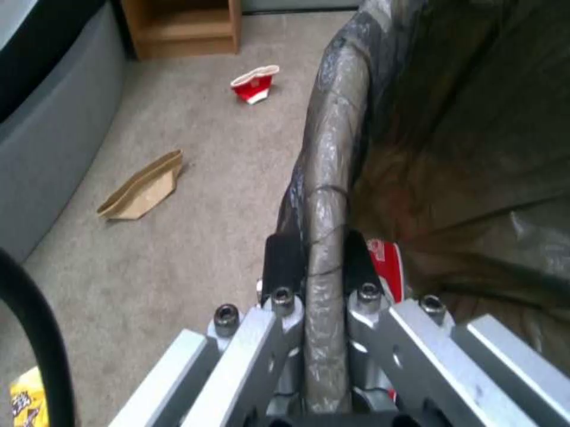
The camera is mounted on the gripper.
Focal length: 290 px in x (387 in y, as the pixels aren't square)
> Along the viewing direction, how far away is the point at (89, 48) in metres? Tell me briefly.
Looks like 0.799 meters.
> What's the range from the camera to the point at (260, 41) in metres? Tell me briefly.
1.207 meters.
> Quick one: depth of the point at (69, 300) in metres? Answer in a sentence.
It's roughly 0.585 meters from the lens.
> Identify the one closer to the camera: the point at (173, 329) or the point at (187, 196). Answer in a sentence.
The point at (173, 329) sits closer.
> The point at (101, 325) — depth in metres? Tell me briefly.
Roughly 0.558 meters.
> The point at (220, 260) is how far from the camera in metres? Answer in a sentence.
The point at (220, 260) sits about 0.632 meters away.
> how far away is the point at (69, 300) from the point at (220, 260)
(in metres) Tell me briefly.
Around 0.309 meters, point to point.
